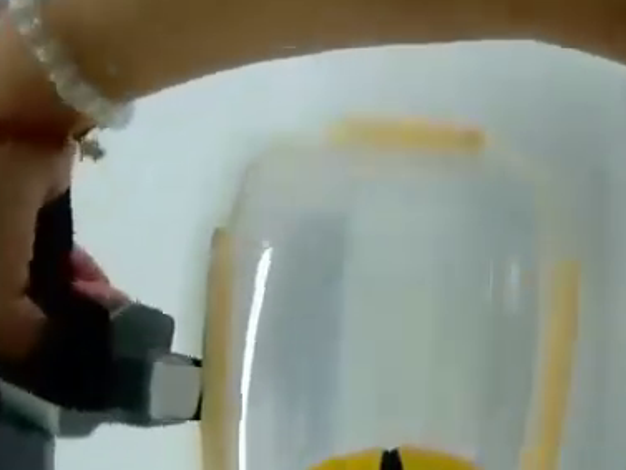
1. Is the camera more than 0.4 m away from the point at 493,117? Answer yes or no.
no
